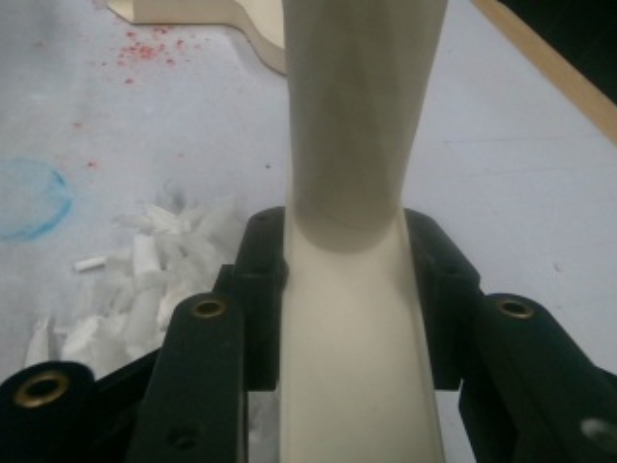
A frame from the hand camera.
**Is distance camera to the spot at pixel (430, 201) smaller than 40 centimetres?
a. Yes b. No**
a

**Between the spot at pixel (363, 224) and the spot at pixel (598, 166), which is at greater depth?
a. the spot at pixel (598, 166) b. the spot at pixel (363, 224)**
a

**The spot at pixel (423, 168) — depth?
a. 11.8 centimetres b. 24.7 centimetres c. 5.7 centimetres d. 51.4 centimetres**
b

**What is the depth value of the spot at pixel (126, 112)?
a. 98.8 centimetres b. 21.9 centimetres c. 46.5 centimetres**
b

**From where the camera is, is the spot at pixel (344, 236) the more distant one compared to the spot at pixel (4, 269)?
a. Yes b. No**
b

**How much distance lies between the spot at pixel (4, 269) and the spot at pixel (423, 168), point to point?
a. 13.1 centimetres b. 21.0 centimetres**
b

**Could you work out the distance between the spot at pixel (598, 166) and the spot at pixel (363, 224)?
a. 15.0 centimetres b. 27.8 centimetres**
b

